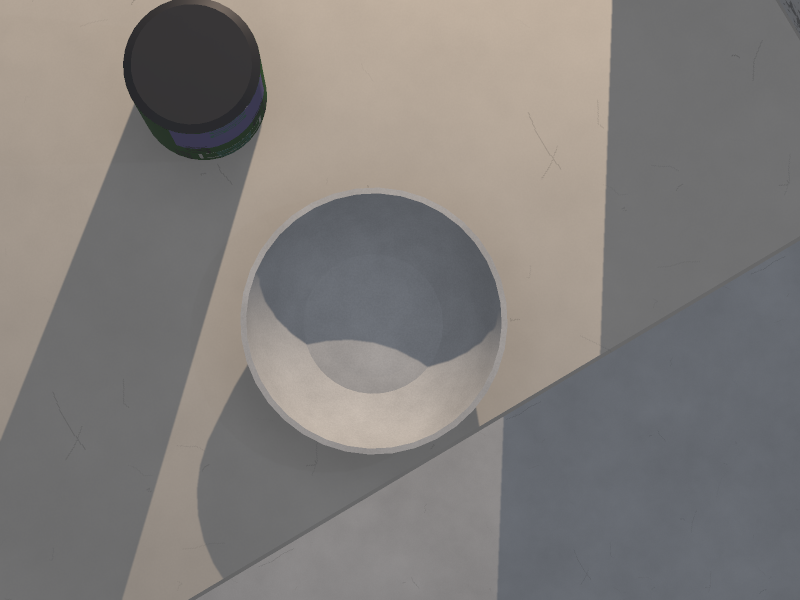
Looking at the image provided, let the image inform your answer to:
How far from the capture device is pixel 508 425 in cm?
217.8

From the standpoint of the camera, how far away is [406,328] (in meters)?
1.38

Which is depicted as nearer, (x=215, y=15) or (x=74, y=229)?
(x=215, y=15)

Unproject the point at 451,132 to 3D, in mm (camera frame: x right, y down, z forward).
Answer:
(27, -88, 1391)

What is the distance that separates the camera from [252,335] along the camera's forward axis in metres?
1.35

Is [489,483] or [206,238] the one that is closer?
[206,238]

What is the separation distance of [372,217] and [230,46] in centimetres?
14.4

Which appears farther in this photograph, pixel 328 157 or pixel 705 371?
pixel 705 371

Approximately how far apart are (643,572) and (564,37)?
86.6 cm

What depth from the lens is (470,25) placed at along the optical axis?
1.39 m

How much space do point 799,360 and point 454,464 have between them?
29.8 centimetres

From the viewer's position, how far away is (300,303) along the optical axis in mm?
1377

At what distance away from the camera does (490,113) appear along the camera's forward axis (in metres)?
1.39

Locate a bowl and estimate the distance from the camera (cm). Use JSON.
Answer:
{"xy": [373, 321], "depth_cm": 138.0}

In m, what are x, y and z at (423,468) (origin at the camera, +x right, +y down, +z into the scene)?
(0.019, 0.138, 2.175)

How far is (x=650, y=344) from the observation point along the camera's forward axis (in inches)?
86.02

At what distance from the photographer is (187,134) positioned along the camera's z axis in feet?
4.17

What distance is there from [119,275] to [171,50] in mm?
161
